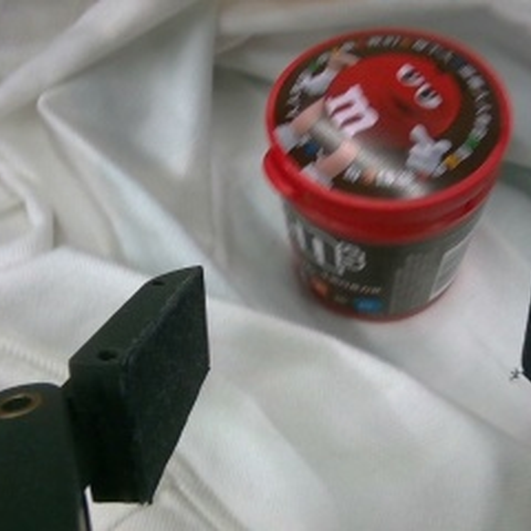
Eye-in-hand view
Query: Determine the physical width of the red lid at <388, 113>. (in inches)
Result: 2.3 inches
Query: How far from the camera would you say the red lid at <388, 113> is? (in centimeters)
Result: 12.0 centimeters
